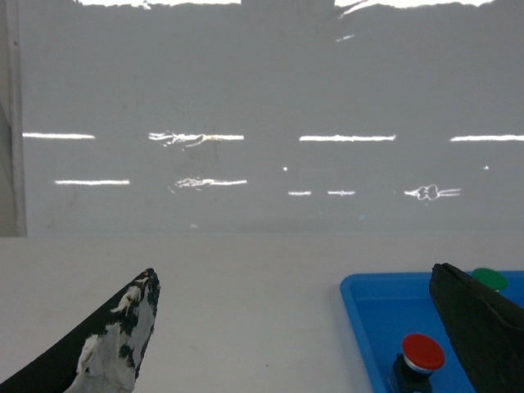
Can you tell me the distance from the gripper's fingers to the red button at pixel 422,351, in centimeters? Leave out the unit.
28.1

